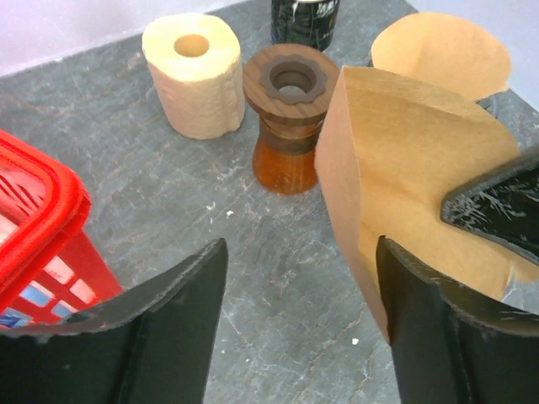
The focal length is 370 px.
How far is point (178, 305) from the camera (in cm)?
9.1
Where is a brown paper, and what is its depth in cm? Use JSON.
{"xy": [433, 48], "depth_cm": 30.6}
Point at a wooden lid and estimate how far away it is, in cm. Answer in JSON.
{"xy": [286, 63], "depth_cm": 36.5}
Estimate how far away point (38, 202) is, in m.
0.21
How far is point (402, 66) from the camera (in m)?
0.30
